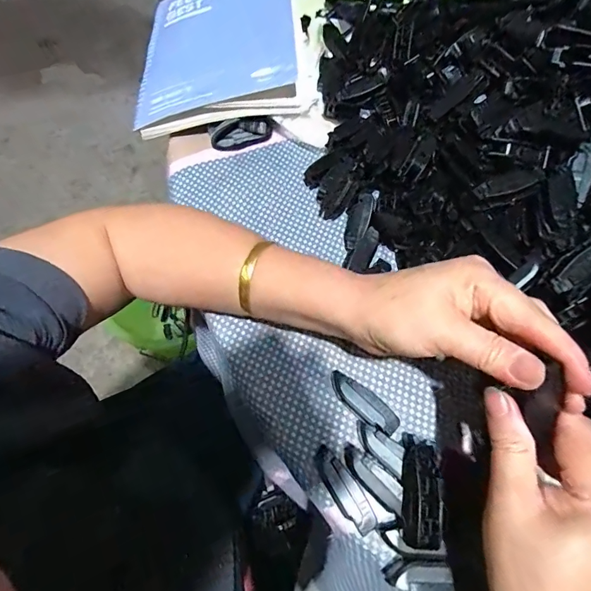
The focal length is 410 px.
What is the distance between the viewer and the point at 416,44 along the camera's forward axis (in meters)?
0.387

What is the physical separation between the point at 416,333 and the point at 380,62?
320 millimetres

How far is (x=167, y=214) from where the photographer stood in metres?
0.294

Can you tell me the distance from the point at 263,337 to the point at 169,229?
10.9cm

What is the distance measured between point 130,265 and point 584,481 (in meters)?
0.289

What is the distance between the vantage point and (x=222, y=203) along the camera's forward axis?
14.55 inches

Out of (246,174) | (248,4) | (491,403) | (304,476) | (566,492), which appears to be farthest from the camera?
(248,4)

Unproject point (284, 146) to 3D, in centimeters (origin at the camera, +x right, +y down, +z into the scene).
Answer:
(-1.2, -14.8, 39.3)

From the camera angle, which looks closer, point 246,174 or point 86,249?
point 86,249

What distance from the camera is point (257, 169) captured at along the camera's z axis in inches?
15.23

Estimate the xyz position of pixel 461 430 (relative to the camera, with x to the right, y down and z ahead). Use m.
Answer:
(0.119, 0.096, 0.303)

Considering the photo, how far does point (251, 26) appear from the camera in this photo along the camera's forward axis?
51.6 centimetres

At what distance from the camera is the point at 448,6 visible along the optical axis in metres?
0.376

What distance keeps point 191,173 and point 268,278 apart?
0.184 metres

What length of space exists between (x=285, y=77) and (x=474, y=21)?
0.177 m

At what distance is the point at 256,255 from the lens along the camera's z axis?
0.884 ft

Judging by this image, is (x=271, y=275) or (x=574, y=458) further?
(x=271, y=275)

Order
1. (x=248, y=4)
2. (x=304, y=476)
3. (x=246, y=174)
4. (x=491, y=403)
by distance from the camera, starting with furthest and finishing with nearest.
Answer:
1. (x=248, y=4)
2. (x=246, y=174)
3. (x=304, y=476)
4. (x=491, y=403)

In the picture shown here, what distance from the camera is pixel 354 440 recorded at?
29.6cm

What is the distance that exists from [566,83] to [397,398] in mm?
260

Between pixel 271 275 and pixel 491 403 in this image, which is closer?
pixel 491 403

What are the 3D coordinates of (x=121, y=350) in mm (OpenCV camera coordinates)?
(-489, 153, 1140)

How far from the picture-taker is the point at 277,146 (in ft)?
1.295
